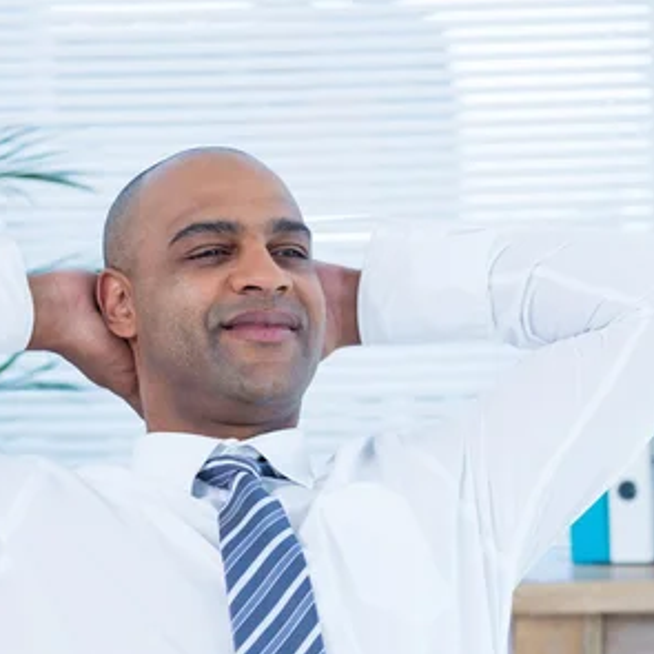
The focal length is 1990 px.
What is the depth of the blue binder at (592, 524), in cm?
294.9
